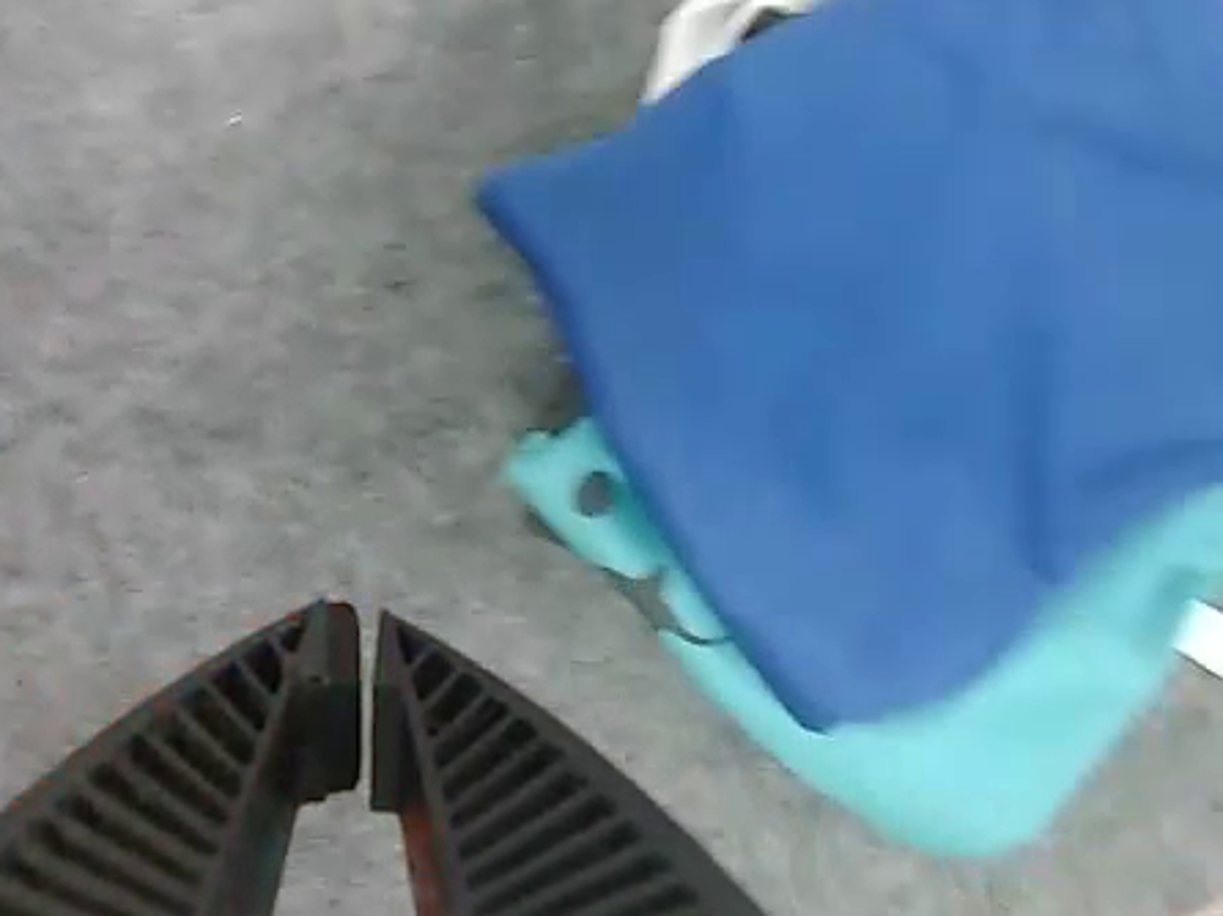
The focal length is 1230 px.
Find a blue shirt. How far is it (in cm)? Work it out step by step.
Location: (911, 248)
Opposite edges: (820, 8), (1114, 538)
Apparent size = √((1114 − 820)² + (538 − 8)²) = 606 px
Actual size ≈ 12.7 cm
Distance from the camera = focal length × actual size / apparent size = 1230 × 12.7 / 606 = 25.8 cm
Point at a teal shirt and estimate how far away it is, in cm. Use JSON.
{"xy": [963, 739], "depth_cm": 26.5}
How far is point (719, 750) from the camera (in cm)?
31.2
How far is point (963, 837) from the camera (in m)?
0.272
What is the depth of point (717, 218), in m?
0.264
